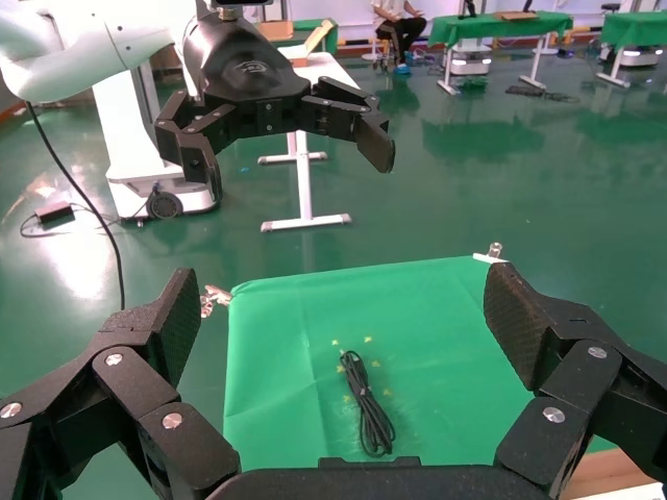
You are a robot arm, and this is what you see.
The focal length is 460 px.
Prompt: Say the depth of pixel <485, 393>. [cm] Leave out the unit.
Response: 68.6

Prompt: Give me the range from the camera to pixel <268, 366>. [cm] Leave out the unit.
Response: 70.3

Prompt: Guess how far pixel <475, 352> is from the lens. [cm] Leave out the unit.
Response: 74.8

Prompt: Any idea how far pixel <484, 415> is from pixel <475, 352>, in cm? Leave out the unit.
Response: 11.7

Prompt: So how far away from us is pixel <477, 404> in this picture, in cm? Leave out the unit.
Response: 66.8

Prompt: Please tell me the depth of pixel <436, 331> as seen from the camera. [cm] Leave out the unit.
Response: 78.7

Prompt: How far does pixel <484, 415> lie from the point of view of this shot, in cm? Leave out the unit.
Response: 65.5

Prompt: How far off is pixel <272, 366> from whoever took this picture, in cm? Leave out the unit.
Response: 70.3

